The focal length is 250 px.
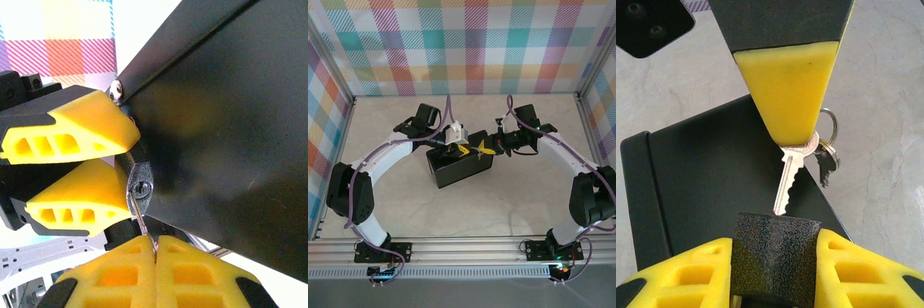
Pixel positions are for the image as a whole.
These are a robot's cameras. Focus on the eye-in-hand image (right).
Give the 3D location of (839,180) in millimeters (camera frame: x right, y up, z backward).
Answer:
(83, -31, -302)

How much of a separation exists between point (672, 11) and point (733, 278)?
0.131 meters

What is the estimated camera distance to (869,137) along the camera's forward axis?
1.071ft

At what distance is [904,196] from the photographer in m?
0.281

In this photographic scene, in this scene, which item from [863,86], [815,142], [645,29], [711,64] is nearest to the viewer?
[815,142]

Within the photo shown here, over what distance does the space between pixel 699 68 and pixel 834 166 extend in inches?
16.08

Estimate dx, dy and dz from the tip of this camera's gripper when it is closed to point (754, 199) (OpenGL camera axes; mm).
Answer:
(-8, 15, -23)

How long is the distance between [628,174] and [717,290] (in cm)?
9.2

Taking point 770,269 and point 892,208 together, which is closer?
point 770,269

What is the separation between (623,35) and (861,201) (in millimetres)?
264

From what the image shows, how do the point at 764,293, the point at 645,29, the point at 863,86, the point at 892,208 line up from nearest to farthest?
the point at 764,293
the point at 645,29
the point at 892,208
the point at 863,86

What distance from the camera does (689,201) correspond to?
0.116 m

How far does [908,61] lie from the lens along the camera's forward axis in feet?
1.272

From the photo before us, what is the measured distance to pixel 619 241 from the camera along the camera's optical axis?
0.300 metres

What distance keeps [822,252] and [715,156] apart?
7.6 cm

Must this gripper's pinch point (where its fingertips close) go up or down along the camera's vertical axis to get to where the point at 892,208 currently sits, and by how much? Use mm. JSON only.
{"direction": "down", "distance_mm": 25}

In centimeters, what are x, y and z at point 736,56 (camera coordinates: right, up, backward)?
(-1.1, 3.2, -8.3)

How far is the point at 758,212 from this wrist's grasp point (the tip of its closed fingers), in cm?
2.2

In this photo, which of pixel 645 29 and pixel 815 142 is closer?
pixel 815 142

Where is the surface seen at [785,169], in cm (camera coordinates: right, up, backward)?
(0.6, -0.6, -10.0)

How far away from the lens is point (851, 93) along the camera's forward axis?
0.369m

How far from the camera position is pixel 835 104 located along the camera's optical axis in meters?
0.364

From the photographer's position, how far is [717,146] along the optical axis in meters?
0.133

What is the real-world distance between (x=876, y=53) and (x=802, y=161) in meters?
0.386

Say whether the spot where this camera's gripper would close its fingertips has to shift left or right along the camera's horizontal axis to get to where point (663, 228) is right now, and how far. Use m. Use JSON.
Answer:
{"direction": "left", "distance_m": 0.047}

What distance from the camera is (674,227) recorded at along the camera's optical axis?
11.0 cm

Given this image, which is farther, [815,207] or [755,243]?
[815,207]
